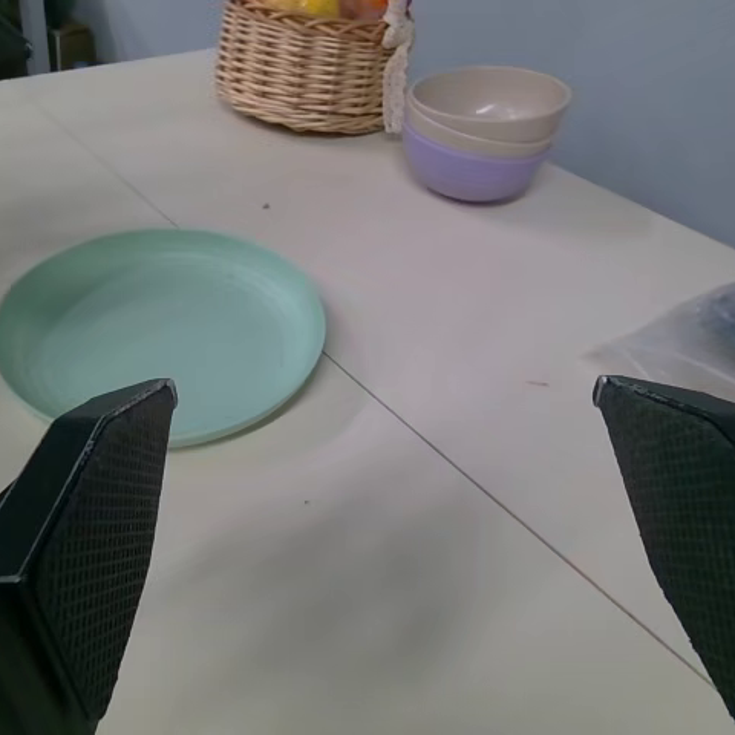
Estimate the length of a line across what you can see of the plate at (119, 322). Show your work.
True size: about 19.7 cm
Edges: (6, 297), (312, 366)
Size in the image = sqrt((312 - 6)^2 + (366 - 297)^2) = 314 px
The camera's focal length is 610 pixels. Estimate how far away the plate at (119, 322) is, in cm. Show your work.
Distance from the camera = focal length * true size / size in the image = 610 * 19.7 / 314 = 38.3 cm
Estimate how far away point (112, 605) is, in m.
0.074
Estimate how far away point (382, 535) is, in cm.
29.2
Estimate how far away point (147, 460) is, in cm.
8.9
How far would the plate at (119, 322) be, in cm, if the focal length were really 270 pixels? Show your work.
Distance from the camera = focal length * true size / size in the image = 270 * 19.7 / 314 = 16.9 cm
